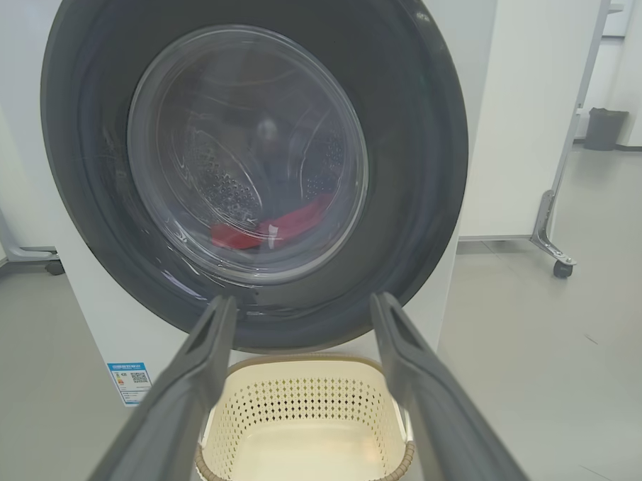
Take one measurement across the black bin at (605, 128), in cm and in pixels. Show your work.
Real span ≈ 25.5 cm
Opposite edges: (601, 150), (609, 110)
Span in pixels = √((609 - 601)² + (150 - 110)²) = 41 px
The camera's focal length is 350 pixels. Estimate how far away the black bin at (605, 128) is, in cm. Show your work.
Depth = focal length · real span / span in pixels = 350 · 25.5 / 41 = 217.7 cm
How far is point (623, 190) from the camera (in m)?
1.661
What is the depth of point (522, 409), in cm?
65.0
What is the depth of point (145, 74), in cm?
37.0
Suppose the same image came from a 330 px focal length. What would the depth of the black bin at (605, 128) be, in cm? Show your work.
Depth = focal length · real span / span in pixels = 330 · 25.5 / 41 = 205.2 cm
